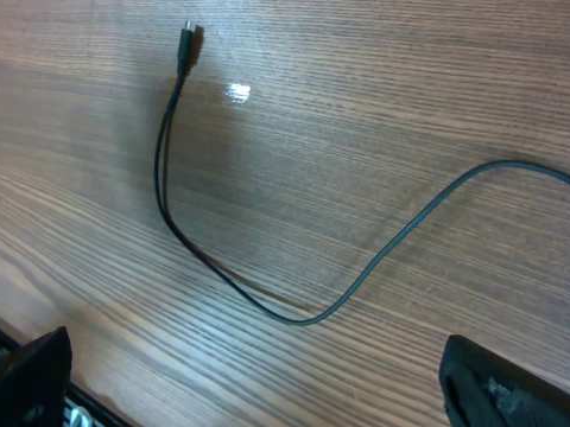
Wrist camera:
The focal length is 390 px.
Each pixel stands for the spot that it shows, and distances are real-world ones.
[request] Checking: how far is point [523, 262] from point [207, 141]?
[reply] roughly 0.234 metres
[request] Camera distance of point [112, 263]?
[reply] roughly 0.382 metres
[request] From the camera, how far is point [523, 262]?
[reply] roughly 0.230 metres
[request] Along the viewing direction, how far away is point [176, 310]?
[reply] roughly 0.351 metres
[request] Depth difference? point [69, 305] vs. point [563, 179].
[reply] roughly 0.207 metres
[request] What's the camera depth reading for point [207, 141]?
[reply] roughly 0.313 metres
[request] How far away from the viewer does point [103, 64] sit?
[reply] roughly 0.354 metres
